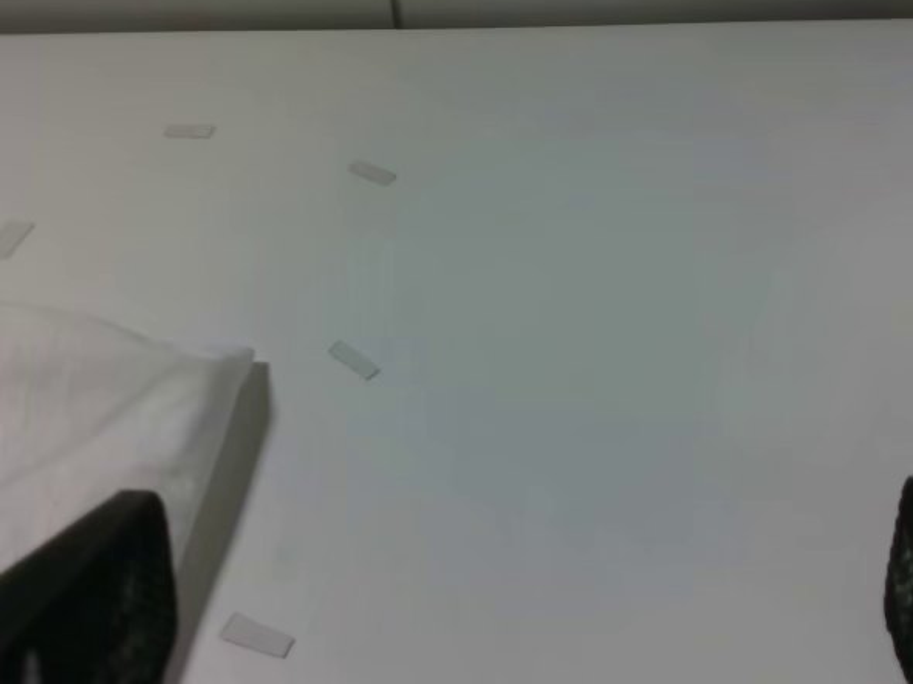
Can you confirm the shirt located at <95, 390> lies to the right of the end effector? (yes/no) no
How far in front of the tool tip does the shirt located at <95, 390> sit along the approach axis, ignoring sideways offset? No need to be exact. approximately 27 centimetres
